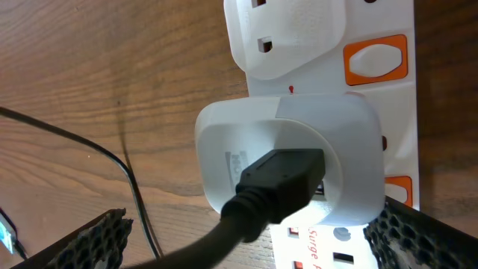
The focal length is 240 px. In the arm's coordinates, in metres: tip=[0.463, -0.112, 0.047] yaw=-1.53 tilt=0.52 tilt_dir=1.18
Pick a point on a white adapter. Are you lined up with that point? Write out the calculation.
White adapter: at (249, 126)
Going straight down, the gripper lands at: (283, 172)
Gap right in the image ≈ 0.006 m (measured parallel to the ground, though from here the point appears left of the landing spot)
Gap up in the image ≈ 0.039 m
Image right, in the arm's axes = (cos(yaw), sin(yaw)) = (cos(-1.53), sin(-1.53)) = (0.041, -0.999)
Image up, in the arm's axes = (-sin(yaw), cos(yaw)) = (0.999, 0.041)
Move = gap right × image right + gap up × image up = 0.006 × (0.041, -0.999) + 0.039 × (0.999, 0.041) = (0.039, -0.004) m
New position = tip + move = (0.463, -0.112) + (0.039, -0.004) = (0.502, -0.116) m
Length of the move = √(0.039² + (-0.004)²) = 0.039 m
Lined up (within 0.02 m)? 0.039 ≥ 0.02, so no
